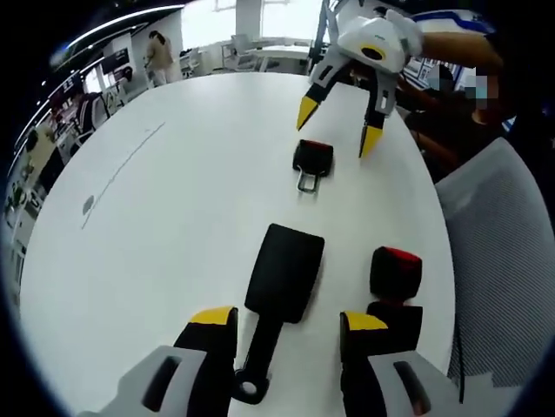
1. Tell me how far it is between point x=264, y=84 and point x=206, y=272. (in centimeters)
Around 50.3 cm.
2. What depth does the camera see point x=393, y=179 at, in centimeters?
Around 23.3 cm.
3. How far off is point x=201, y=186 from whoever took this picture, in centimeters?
Around 21.5 cm.
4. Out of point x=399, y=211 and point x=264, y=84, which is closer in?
Point x=399, y=211.
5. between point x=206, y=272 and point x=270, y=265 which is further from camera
Point x=206, y=272.
